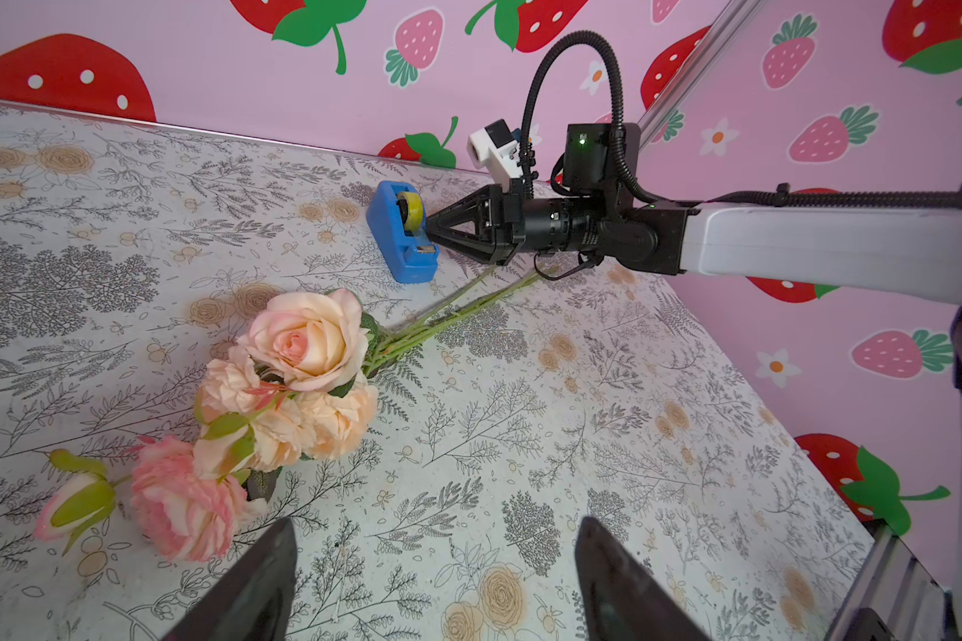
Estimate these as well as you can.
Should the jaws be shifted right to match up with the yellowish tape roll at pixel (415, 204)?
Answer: no
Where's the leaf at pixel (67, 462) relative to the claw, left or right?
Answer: left
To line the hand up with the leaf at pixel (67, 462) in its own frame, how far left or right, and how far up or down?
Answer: left by 227 millimeters, down by 88 millimeters
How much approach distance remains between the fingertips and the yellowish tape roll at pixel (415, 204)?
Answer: 373 millimeters
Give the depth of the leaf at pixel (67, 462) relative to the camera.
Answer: 228 millimeters
